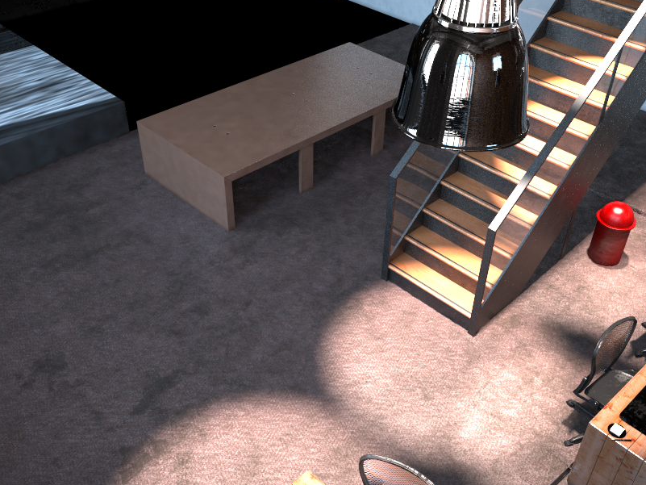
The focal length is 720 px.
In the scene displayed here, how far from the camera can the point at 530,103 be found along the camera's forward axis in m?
7.32

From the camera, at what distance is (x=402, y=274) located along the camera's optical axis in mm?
7252

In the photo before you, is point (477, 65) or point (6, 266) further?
point (6, 266)

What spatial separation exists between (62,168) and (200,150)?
215 centimetres

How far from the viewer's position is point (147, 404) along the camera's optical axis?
6.17 metres

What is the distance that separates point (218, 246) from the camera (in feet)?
25.9

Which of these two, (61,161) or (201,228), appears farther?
(61,161)

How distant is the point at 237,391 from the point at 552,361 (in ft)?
9.56

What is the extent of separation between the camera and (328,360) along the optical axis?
21.6 ft

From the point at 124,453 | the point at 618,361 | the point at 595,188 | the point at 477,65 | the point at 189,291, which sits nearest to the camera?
the point at 477,65

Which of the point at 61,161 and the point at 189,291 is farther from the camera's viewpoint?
the point at 61,161

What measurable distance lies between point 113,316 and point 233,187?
8.08ft

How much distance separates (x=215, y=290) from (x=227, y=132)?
81.6 inches

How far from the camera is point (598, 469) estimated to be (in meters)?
5.27

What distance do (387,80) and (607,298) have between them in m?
4.15

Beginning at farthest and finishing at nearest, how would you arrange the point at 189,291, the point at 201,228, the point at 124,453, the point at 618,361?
1. the point at 201,228
2. the point at 189,291
3. the point at 618,361
4. the point at 124,453

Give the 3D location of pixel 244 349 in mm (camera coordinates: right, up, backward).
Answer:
(-728, -993, -6700)

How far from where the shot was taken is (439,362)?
658cm

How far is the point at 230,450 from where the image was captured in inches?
229

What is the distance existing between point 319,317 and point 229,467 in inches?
72.8

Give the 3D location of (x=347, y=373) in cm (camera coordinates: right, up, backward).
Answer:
(22, -119, -648)

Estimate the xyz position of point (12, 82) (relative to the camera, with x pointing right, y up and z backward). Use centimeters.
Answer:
(-420, 216, -990)

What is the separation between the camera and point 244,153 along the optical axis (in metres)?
8.04
